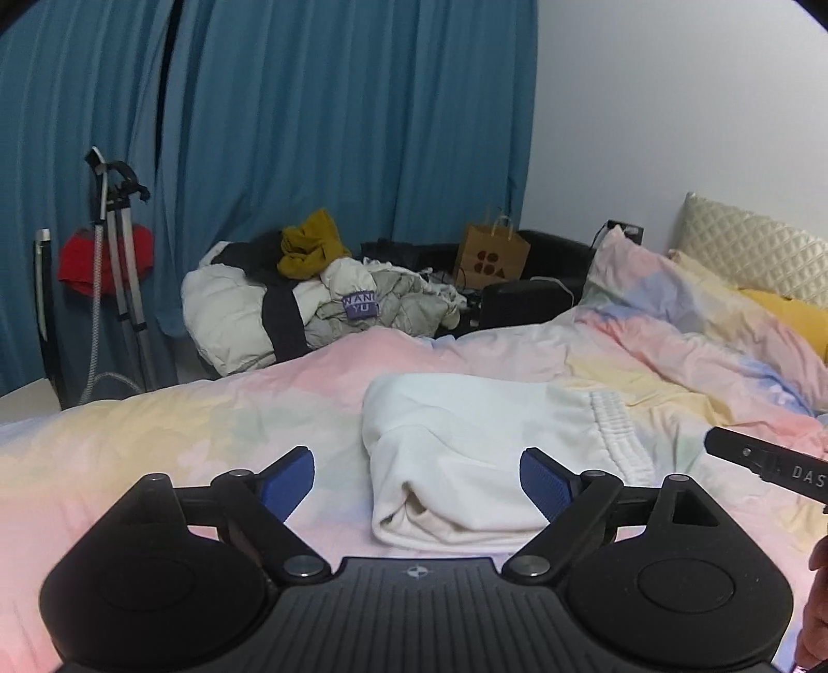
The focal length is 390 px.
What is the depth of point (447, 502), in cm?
37.8
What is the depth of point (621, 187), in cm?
136.6
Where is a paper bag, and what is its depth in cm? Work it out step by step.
Location: (492, 253)
Edges: (457, 255), (527, 255)
Span in pixels = 527 - 457 = 70 px
Real span ≈ 30.7 cm
Depth = focal length * real span / span in pixels = 390 * 30.7 / 70 = 171.0 cm
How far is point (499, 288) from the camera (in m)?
1.188
